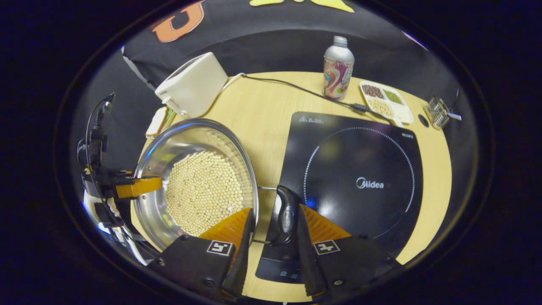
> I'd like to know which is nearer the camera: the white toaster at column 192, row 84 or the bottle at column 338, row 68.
Out of the white toaster at column 192, row 84 and the bottle at column 338, row 68, closest to the camera is the bottle.
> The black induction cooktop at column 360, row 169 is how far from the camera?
The distance from the camera to the black induction cooktop at column 360, row 169 is 0.176 m.
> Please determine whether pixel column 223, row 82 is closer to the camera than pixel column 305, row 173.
no
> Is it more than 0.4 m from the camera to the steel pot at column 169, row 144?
no
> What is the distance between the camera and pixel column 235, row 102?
Pixel column 235, row 102 has a depth from the camera of 0.367 m.
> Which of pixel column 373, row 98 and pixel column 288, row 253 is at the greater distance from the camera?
Between pixel column 373, row 98 and pixel column 288, row 253, the greater distance from the camera belongs to pixel column 373, row 98.
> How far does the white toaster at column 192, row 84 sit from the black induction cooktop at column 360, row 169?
Straight-line distance, the black induction cooktop at column 360, row 169 to the white toaster at column 192, row 84: 0.422 m.
